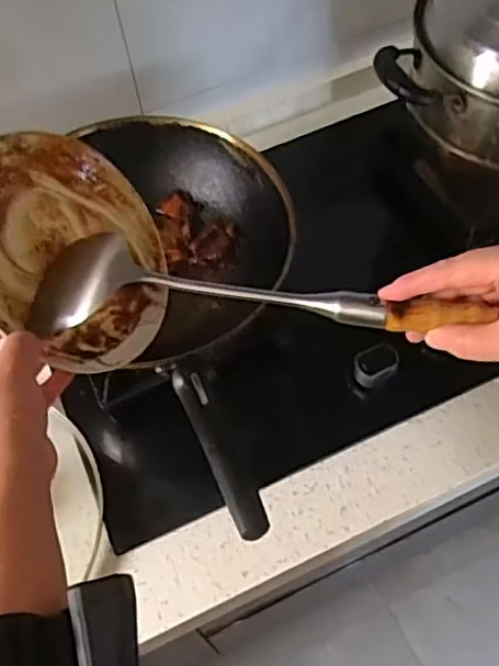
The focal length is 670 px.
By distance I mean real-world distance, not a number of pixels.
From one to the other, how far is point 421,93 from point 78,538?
1.876 ft

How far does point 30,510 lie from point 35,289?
19.3cm

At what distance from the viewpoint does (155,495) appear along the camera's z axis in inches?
35.24

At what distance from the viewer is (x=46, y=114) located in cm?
82.3

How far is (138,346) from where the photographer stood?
0.570m

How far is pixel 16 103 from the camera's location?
801mm

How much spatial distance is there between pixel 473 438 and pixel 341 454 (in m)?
0.145

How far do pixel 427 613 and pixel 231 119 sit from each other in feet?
3.368

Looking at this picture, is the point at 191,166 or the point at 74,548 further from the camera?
the point at 191,166

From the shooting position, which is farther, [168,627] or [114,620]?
[168,627]

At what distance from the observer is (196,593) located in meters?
0.665

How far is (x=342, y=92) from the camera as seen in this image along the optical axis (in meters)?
0.957

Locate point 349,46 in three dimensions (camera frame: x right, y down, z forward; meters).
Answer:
(0.136, -0.390, 0.917)

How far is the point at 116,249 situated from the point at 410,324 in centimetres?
21.9

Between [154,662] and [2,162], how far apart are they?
111.2 centimetres

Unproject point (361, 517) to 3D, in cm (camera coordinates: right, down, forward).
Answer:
(11.7, 19.2, 69.7)

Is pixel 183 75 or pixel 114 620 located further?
pixel 183 75

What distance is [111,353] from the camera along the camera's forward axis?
554 mm

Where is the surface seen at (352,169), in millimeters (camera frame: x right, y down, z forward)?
(147, -233, 960)

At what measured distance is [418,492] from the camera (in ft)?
2.319

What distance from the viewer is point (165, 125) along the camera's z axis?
77.3cm

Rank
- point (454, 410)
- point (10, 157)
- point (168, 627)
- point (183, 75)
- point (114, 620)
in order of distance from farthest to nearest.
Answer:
1. point (183, 75)
2. point (454, 410)
3. point (168, 627)
4. point (10, 157)
5. point (114, 620)

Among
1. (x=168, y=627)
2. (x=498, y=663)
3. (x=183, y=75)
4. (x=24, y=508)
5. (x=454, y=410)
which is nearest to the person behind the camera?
(x=24, y=508)
